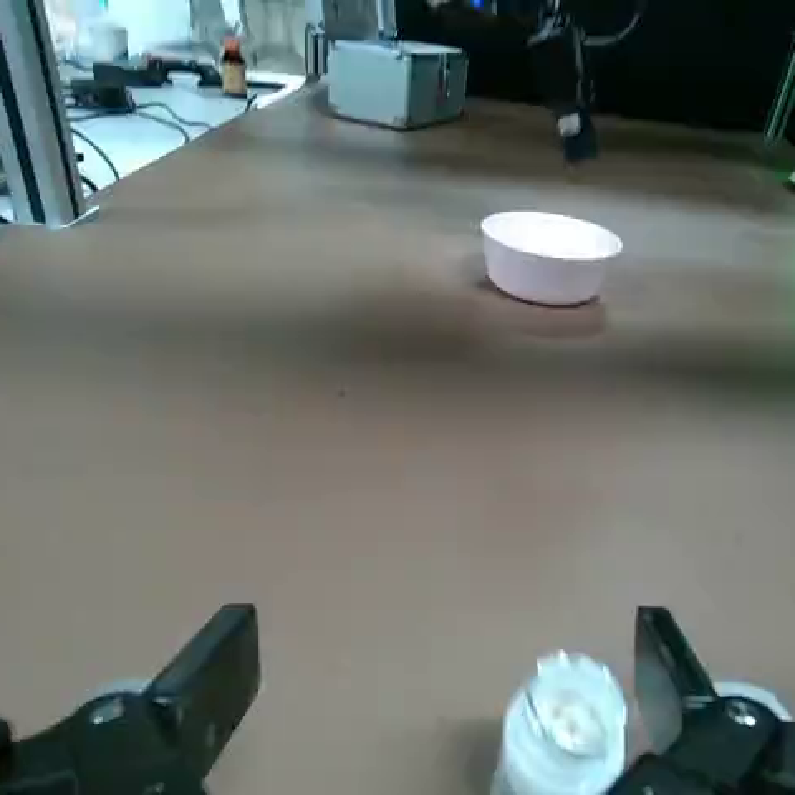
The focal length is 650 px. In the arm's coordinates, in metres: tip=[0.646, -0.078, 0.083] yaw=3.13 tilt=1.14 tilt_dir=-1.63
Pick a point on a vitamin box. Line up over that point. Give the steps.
Vitamin box: at (565, 729)
Going straight down, the gripper lands at: (435, 784)
Error right in the image ~ 0.032 m
Error up in the image ~ -0.007 m, ignoring height (the point only appears above the landing spot because of the viewpoint)
Image right, in the arm's axes = (cos(yaw), sin(yaw)) = (cos(3.13), sin(3.13)) = (-1.000, 0.012)
Image up, in the arm's axes = (-sin(yaw), cos(yaw)) = (-0.012, -1.000)
Move = error right * image right + error up * image up = 0.032 * (-1.000, 0.012) + (-0.007) * (-0.012, -1.000) = (-0.032, 0.007) m
Goal = tip + move = (0.646, -0.078) + (-0.032, 0.007) = (0.614, -0.071) m
Length of the move = sqrt((-0.032)**2 + 0.007**2) = 0.033 m
Lined up already (within 0.02 m)? 0.033 >= 0.02, so no
